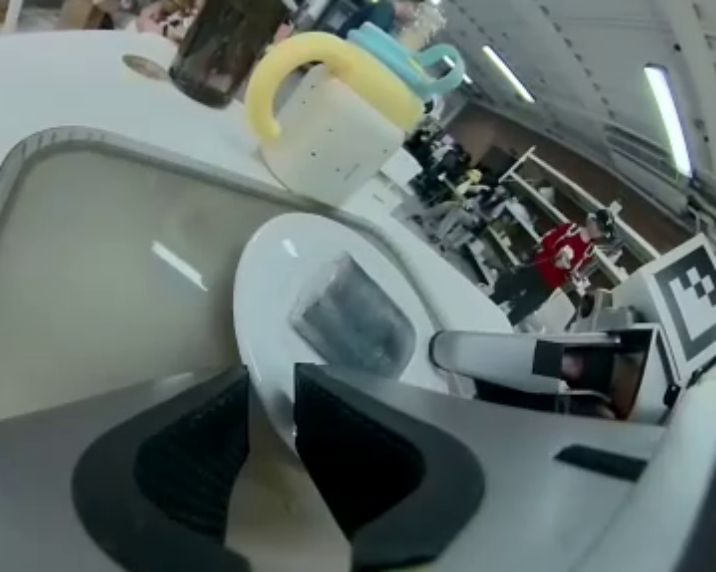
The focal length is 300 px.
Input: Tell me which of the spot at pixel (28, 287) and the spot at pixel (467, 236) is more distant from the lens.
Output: The spot at pixel (467, 236) is further away.
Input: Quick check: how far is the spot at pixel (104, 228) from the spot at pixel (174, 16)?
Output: They're about 61.2 inches apart.
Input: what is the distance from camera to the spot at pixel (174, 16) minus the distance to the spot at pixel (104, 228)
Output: Roughly 29.2 inches farther from the camera.
